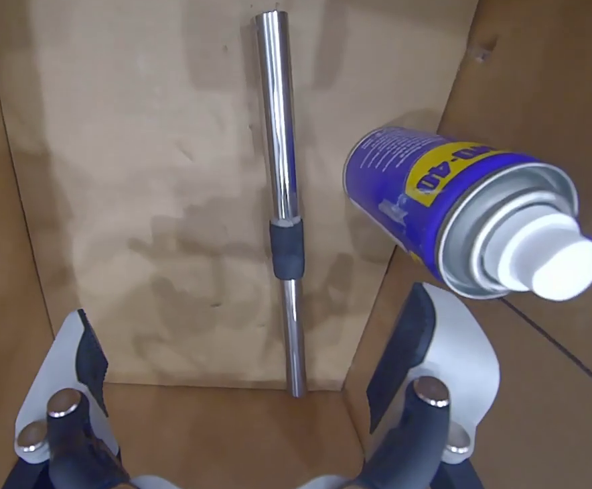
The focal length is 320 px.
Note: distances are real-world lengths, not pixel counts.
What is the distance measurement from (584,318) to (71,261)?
0.771 ft

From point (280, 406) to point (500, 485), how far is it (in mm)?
146

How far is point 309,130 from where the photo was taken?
17.2cm

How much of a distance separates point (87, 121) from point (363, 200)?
137 mm

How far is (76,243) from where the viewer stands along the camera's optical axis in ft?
0.548

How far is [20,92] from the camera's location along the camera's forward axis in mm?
133

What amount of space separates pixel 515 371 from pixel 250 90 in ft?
0.548

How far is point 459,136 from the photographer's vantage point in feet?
0.567

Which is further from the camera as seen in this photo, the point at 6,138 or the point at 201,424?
the point at 201,424

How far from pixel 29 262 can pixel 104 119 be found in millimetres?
94

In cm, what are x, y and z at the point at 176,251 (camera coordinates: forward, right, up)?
(18.2, -7.3, -0.6)

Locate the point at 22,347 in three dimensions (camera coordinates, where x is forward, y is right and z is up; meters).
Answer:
(0.155, -0.155, -0.058)

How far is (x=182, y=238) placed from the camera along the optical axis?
0.180 meters

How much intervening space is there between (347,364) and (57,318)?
20.8 cm

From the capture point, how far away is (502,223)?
0.313 feet

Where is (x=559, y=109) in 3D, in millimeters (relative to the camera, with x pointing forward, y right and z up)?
(129, 96, 49)

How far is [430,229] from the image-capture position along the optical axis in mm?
108

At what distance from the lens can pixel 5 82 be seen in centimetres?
13.1

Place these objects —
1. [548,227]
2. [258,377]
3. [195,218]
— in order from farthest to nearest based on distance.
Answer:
[258,377]
[195,218]
[548,227]

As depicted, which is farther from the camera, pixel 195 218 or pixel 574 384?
pixel 195 218

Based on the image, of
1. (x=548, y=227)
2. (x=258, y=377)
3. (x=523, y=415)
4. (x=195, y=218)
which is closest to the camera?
(x=548, y=227)

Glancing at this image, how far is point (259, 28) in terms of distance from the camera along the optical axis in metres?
0.139

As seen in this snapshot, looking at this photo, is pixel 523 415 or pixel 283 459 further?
pixel 283 459
